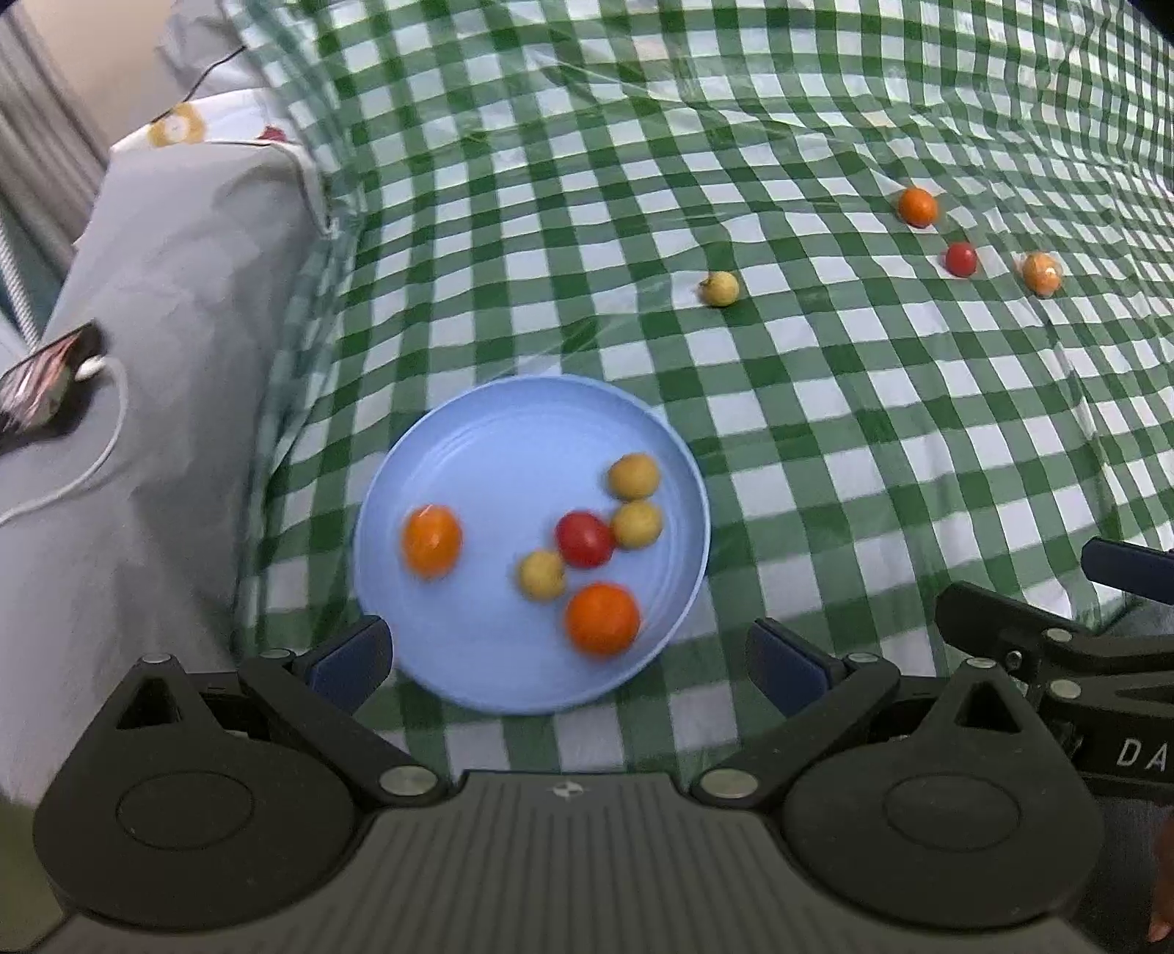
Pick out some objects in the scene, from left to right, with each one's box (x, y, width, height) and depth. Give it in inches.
- blue plate: [354, 376, 356, 338], 12.8 in
- orange fruit: [401, 504, 61, 75], 11.2 in
- small yellow-green fruit: [517, 550, 48, 52], 10.9 in
- red cherry tomato: [555, 511, 60, 58], 11.0 in
- orange fruit: [564, 583, 77, 73], 10.1 in
- small yellow-green fruit: [608, 453, 52, 47], 11.6 in
- small yellow-green fruit: [611, 500, 52, 50], 11.2 in
- small yellow-green fruit: [699, 272, 41, 35], 14.2 in
- orange fruit: [897, 187, 41, 41], 14.3 in
- red cherry tomato: [944, 242, 34, 36], 13.5 in

